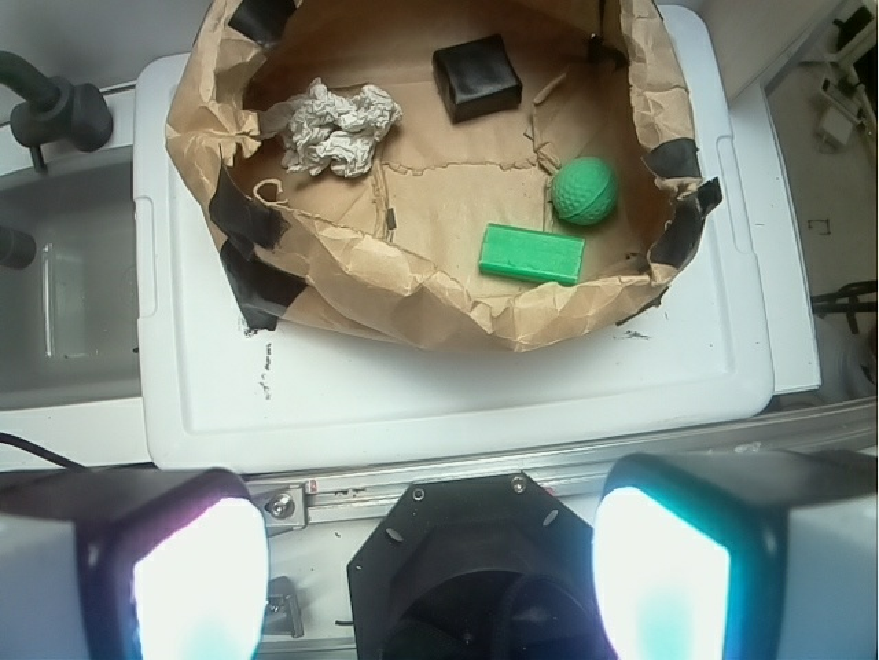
Prompt: How far back from the lens is the green block at column 517, row 253? No need to be exact. Answer in a sentence.
Response: From where the picture was taken, the green block at column 517, row 253 is about 0.28 meters away.

Prompt: The green block at column 517, row 253: how long? No need to be exact. Answer in a sentence.
Response: End to end, the green block at column 517, row 253 spans about 0.06 meters.

Prompt: Work out how far the round dimpled green ball at column 584, row 184 is from the camera's viewpoint. No need to be exact. Answer in a sentence.
Response: The estimated depth of the round dimpled green ball at column 584, row 184 from the camera is 0.27 meters.

